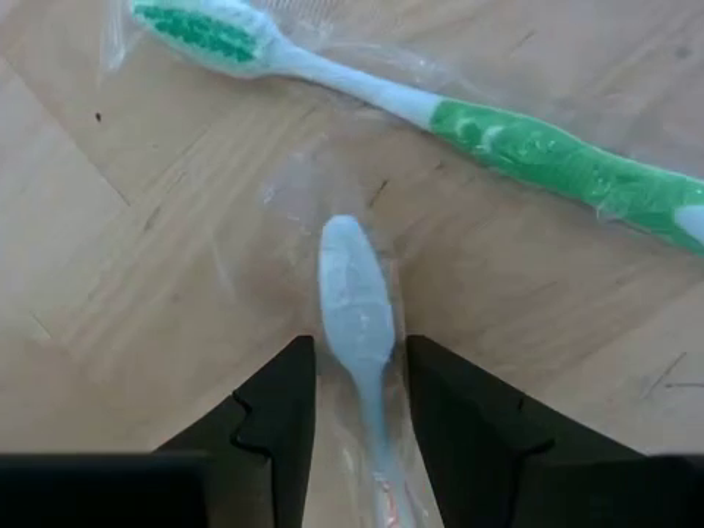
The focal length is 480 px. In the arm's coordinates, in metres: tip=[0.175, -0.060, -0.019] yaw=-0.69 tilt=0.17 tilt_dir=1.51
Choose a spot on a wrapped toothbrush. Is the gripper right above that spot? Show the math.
Wrapped toothbrush: pixel (354, 317)
Spot straight below the gripper: (358, 351)
Gap right in the image ≈ 0.000 m
Gap up in the image ≈ 0.011 m
Image right, in the arm's axes = (cos(yaw), sin(yaw)) = (cos(-0.69), sin(-0.69)) = (0.771, -0.637)
Image up, in the arm's axes = (-sin(yaw), cos(yaw)) = (0.637, 0.771)
Move = gap right · image right + gap up · image up = 0.000 · (0.771, -0.637) + 0.011 · (0.637, 0.771) = (0.007, 0.008) m
Goal = tip + move = (0.175, -0.060) + (0.007, 0.008) = (0.182, -0.052) m
Length of the move = √(0.007² + 0.008²) = 0.011 m
Lined up (within 0.02 m)? 0.011 < 0.02, so yes
